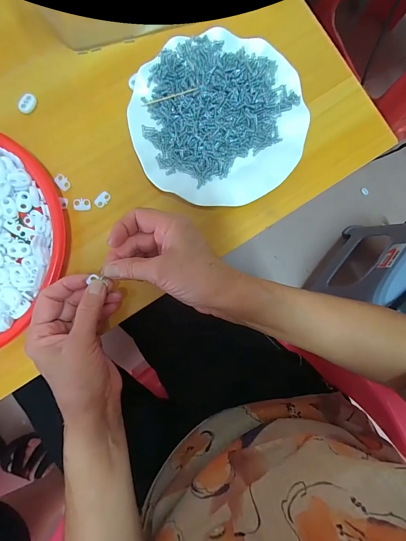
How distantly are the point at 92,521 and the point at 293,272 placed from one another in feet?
2.481

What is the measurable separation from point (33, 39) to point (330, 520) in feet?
1.662

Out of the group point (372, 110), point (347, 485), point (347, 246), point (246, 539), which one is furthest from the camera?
point (347, 246)

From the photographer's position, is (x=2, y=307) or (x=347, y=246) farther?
(x=347, y=246)

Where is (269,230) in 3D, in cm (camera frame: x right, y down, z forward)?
(19.4, -11.6, 81.6)

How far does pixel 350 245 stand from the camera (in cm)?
72.8

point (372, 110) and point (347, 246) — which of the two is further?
point (347, 246)

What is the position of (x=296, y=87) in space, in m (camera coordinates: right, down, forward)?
(0.099, -0.194, 0.297)

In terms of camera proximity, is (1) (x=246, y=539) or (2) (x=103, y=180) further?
(2) (x=103, y=180)

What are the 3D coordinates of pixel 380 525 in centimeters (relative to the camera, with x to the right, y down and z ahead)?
(10.2, 14.7, 16.1)

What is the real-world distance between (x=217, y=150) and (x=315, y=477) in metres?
0.298

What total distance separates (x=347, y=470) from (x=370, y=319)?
121 mm

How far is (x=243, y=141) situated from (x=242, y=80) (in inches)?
2.48

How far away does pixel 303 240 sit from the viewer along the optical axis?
0.861 m

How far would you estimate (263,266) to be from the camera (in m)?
0.829

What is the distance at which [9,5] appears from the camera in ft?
1.005

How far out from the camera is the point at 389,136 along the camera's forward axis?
0.320 meters

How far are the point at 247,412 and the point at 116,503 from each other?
0.169 metres

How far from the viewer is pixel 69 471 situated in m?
0.233

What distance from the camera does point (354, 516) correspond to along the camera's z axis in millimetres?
170

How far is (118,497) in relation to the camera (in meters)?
0.247

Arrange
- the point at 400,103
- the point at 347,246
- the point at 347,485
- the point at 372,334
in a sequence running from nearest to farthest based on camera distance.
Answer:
the point at 347,485 < the point at 372,334 < the point at 400,103 < the point at 347,246

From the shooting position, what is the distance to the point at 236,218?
31.9 centimetres
